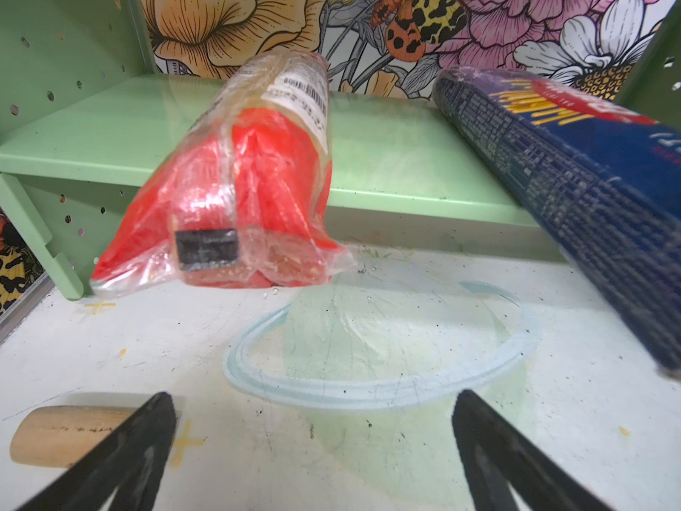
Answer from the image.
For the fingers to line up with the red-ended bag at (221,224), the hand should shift 2.6 cm to the left.
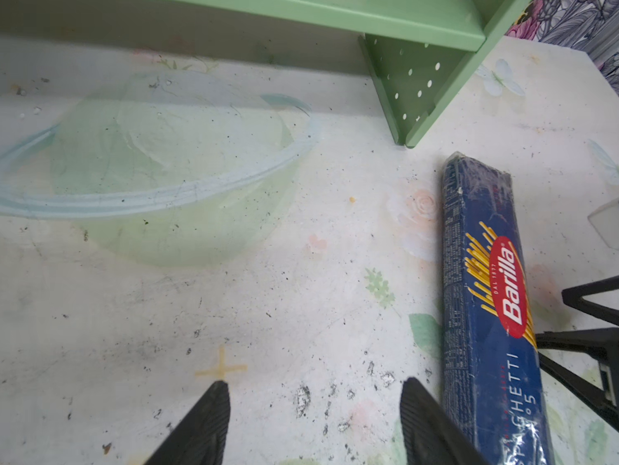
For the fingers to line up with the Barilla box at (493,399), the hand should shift 12.8 cm to the right.
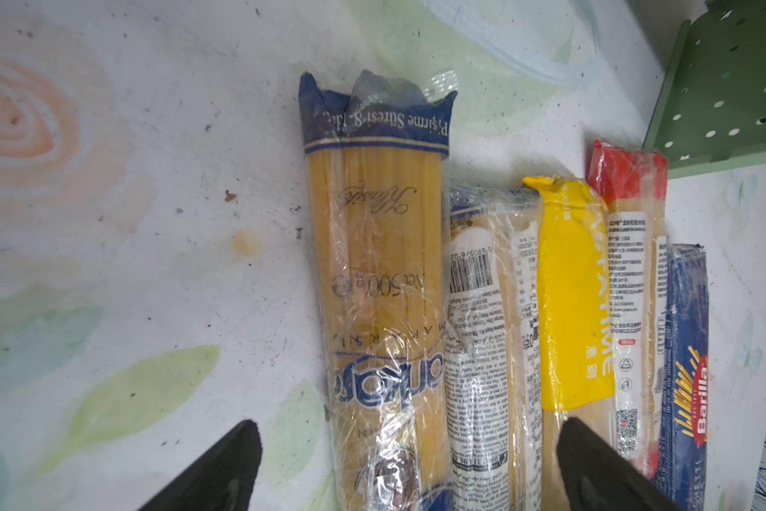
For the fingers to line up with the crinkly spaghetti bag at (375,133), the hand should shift 1.4 cm to the left.
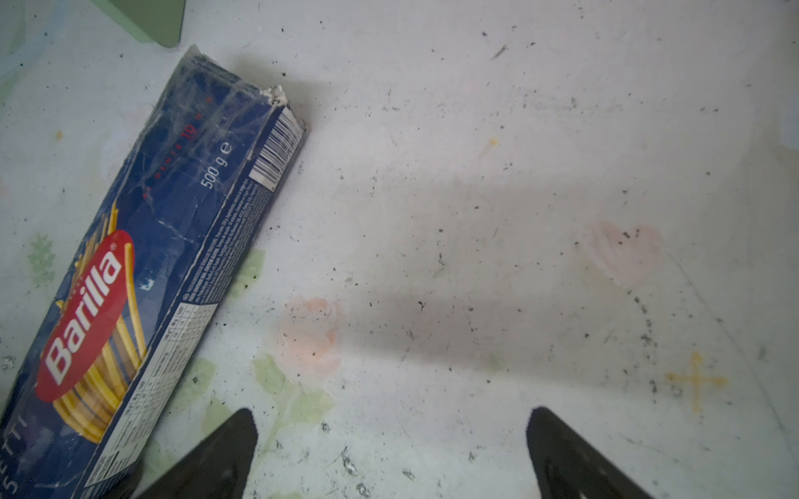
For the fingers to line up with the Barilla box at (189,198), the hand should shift 9.6 cm to the left.
